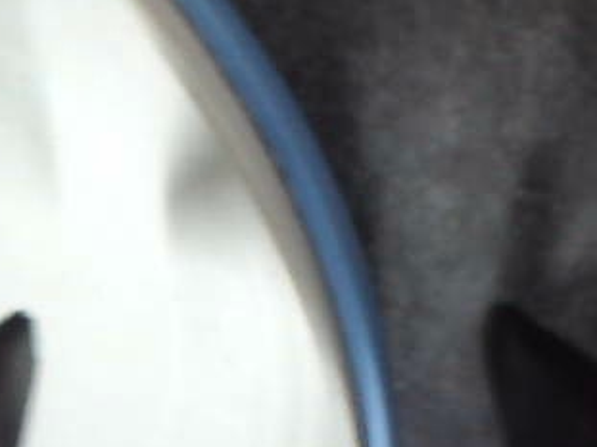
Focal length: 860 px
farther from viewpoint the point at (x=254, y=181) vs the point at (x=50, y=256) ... The point at (x=50, y=256).
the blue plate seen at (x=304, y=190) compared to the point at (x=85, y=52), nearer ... The blue plate seen at (x=304, y=190).
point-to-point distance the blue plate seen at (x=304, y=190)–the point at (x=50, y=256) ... 0.072 meters.
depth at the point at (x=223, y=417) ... 0.151 meters.
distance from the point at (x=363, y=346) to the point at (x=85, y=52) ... 0.059 meters.
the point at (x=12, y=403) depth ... 0.113 meters.
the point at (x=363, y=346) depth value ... 0.108 meters.
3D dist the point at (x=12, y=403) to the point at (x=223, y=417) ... 0.046 meters.
